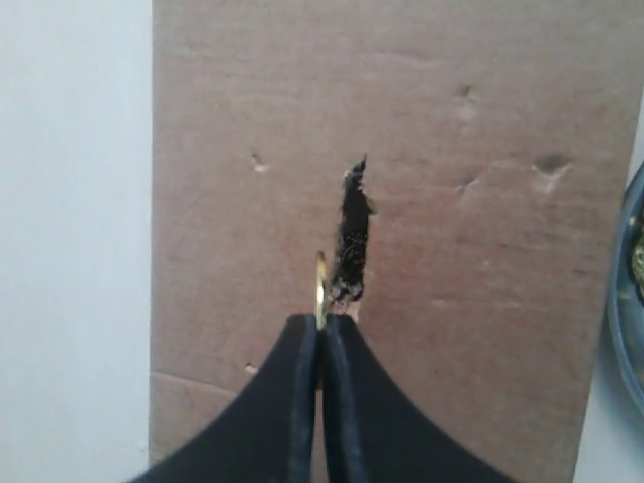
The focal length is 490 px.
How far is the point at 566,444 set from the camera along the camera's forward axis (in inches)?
5.17

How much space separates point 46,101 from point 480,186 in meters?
0.279

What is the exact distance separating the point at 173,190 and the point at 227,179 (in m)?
0.020

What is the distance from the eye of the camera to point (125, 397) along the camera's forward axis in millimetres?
315

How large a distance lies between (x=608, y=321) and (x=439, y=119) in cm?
14.2

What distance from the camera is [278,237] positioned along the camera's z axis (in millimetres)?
150

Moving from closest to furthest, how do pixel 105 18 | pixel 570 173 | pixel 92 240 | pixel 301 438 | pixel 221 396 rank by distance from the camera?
1. pixel 301 438
2. pixel 570 173
3. pixel 221 396
4. pixel 105 18
5. pixel 92 240

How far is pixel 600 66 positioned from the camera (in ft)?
0.385

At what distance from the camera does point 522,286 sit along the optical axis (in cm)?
12.9

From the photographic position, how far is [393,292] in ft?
0.463

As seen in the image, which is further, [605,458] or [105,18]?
[105,18]

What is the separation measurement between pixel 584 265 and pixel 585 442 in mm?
150

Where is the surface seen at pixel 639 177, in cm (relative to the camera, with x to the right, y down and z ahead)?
(12.8, -1.7, 20.0)

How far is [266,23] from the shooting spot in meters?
0.142

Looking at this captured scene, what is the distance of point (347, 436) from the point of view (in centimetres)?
7.0

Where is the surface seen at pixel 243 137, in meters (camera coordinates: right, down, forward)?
(-0.023, -0.025, 0.149)

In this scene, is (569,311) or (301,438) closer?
(301,438)

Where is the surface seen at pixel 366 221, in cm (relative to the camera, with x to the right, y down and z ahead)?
(1.3, 0.1, 14.1)

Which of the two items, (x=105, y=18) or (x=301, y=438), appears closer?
(x=301, y=438)

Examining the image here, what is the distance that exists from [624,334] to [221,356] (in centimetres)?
16.3

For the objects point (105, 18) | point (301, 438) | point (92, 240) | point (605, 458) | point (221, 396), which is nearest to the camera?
point (301, 438)

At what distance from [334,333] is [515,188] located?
6.1cm

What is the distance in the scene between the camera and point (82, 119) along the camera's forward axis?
297 mm
